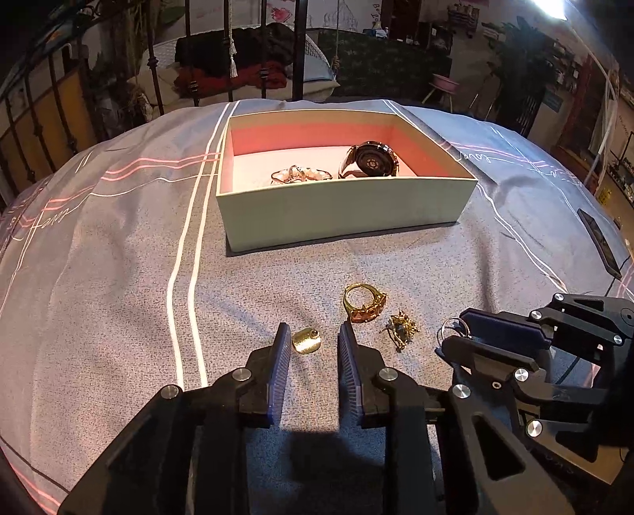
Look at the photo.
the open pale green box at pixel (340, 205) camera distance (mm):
151
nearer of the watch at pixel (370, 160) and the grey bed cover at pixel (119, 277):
grey bed cover
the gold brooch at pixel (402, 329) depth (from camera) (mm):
123
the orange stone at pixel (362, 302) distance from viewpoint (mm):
138
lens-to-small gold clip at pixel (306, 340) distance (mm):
121
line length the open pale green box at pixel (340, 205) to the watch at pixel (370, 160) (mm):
94
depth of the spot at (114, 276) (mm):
132
